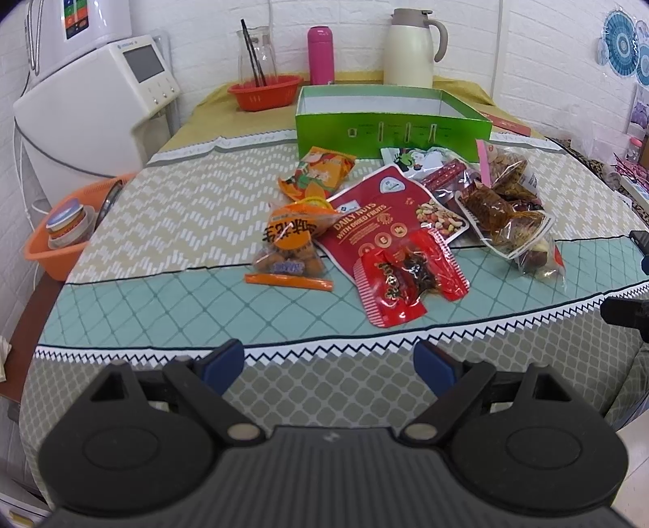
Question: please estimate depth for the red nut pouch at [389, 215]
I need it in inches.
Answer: approx. 10.9 inches

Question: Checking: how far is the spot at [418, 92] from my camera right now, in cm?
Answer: approx. 49.8 centimetres

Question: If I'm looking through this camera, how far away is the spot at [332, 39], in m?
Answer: approx. 0.589 metres

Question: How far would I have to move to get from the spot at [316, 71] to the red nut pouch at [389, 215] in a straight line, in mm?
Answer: approx. 579 millimetres

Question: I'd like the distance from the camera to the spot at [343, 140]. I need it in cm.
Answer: approx. 37.7 centimetres

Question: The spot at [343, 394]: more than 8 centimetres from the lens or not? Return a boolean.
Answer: true

